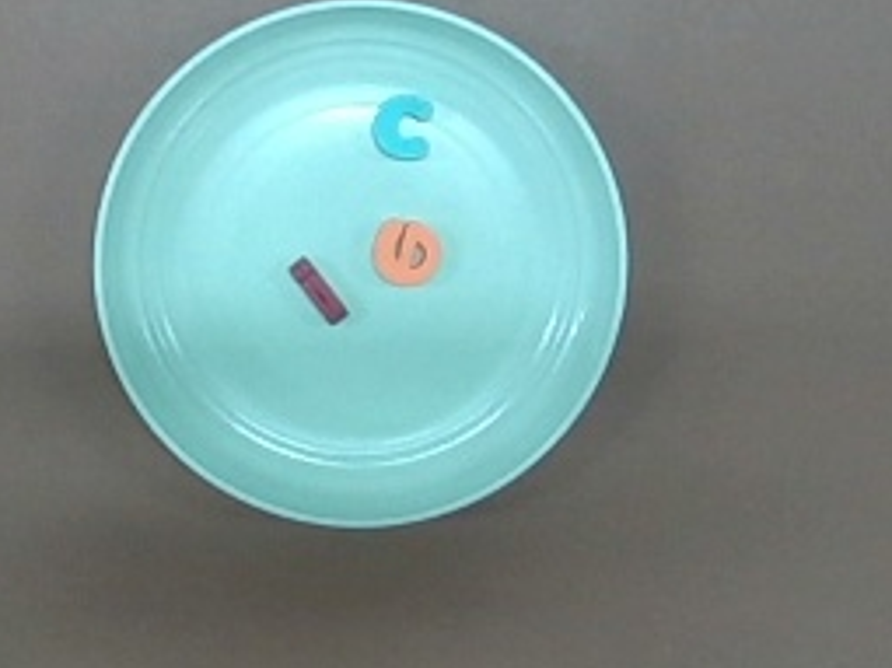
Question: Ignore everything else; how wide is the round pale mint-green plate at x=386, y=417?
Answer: 20 cm.

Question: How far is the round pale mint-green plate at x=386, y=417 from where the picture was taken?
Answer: 53 cm.

